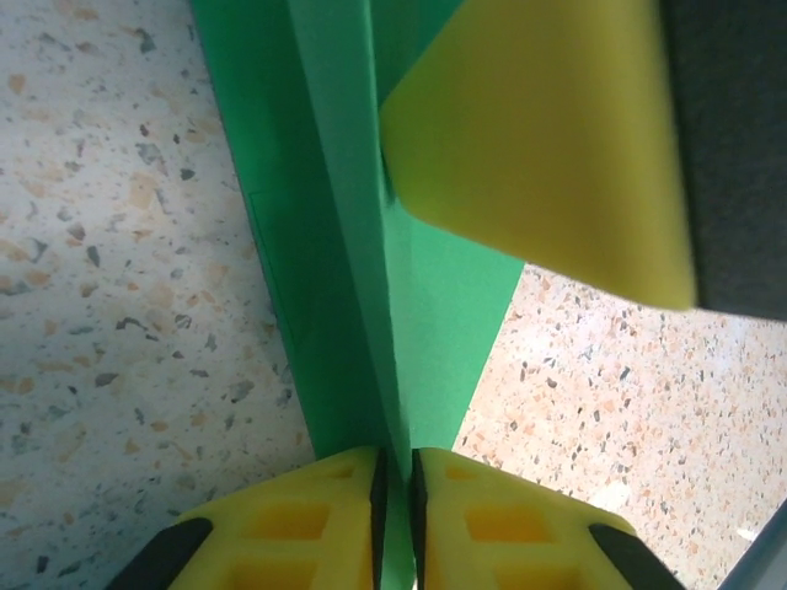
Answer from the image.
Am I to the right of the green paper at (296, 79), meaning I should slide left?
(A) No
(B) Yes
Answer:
(B)
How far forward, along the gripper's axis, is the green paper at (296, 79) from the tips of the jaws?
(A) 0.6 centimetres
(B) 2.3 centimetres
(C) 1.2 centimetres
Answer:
(B)
